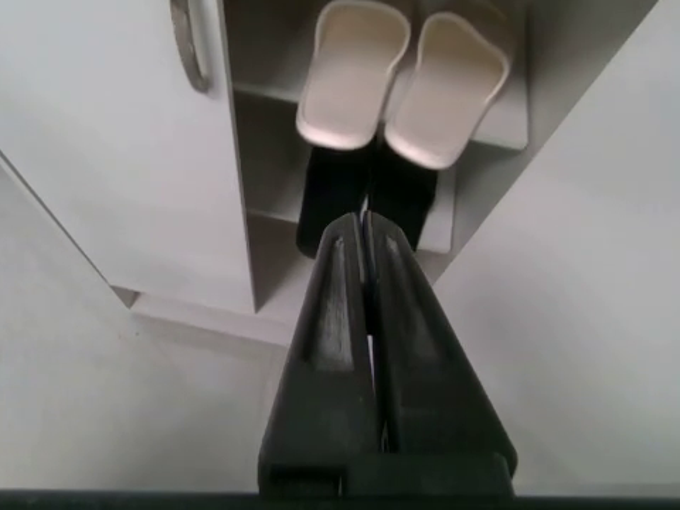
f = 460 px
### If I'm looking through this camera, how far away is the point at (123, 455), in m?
0.921 m, roughly.

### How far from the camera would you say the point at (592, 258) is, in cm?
39.9 cm, roughly.

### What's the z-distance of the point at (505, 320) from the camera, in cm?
Depth: 54.5 cm.

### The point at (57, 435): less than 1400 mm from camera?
yep

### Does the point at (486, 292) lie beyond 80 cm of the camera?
nope

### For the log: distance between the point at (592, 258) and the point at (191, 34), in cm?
Around 37.3 cm.

